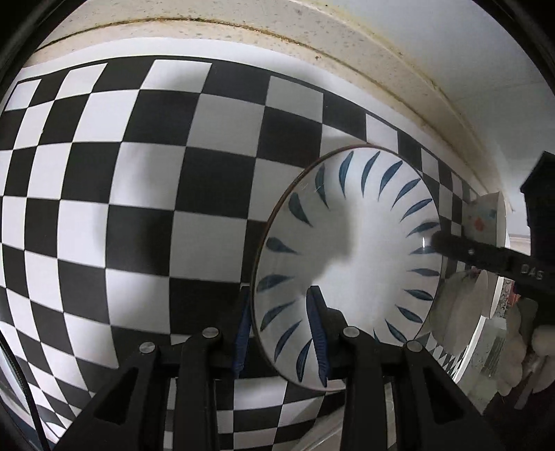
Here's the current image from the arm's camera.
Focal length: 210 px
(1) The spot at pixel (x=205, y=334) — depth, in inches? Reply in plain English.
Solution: In this image, the depth of the spot at pixel (x=205, y=334) is roughly 2.7 inches.
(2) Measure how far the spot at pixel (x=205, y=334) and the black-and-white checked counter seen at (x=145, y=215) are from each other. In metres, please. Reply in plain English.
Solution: distance from the spot at pixel (x=205, y=334) to the black-and-white checked counter seen at (x=145, y=215) is roughly 0.082 metres
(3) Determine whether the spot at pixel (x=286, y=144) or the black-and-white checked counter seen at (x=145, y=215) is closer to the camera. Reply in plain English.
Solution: Of the black-and-white checked counter seen at (x=145, y=215) and the spot at pixel (x=286, y=144), the one nearer the lens is the black-and-white checked counter seen at (x=145, y=215).
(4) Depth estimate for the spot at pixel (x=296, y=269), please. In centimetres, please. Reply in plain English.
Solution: The range from the camera to the spot at pixel (x=296, y=269) is 12.2 centimetres.
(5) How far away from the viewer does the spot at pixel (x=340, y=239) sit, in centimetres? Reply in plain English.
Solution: Along the camera's viewing axis, the spot at pixel (x=340, y=239) is 13.3 centimetres out.
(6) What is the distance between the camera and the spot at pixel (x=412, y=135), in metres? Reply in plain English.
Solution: The camera sees the spot at pixel (x=412, y=135) at a depth of 0.199 metres.
